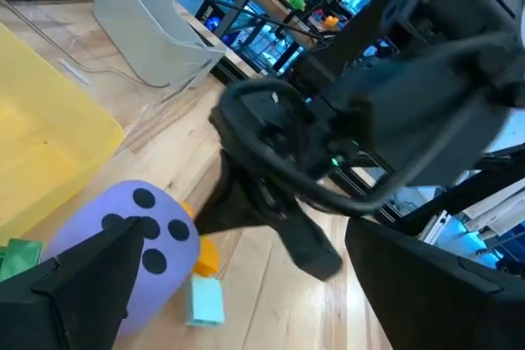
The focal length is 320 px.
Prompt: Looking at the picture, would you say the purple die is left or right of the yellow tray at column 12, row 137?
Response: Right

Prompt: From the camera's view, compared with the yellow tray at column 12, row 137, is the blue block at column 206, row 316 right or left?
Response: Right

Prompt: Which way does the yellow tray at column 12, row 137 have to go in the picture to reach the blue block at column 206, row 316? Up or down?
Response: Down

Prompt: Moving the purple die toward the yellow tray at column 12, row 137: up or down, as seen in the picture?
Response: Up

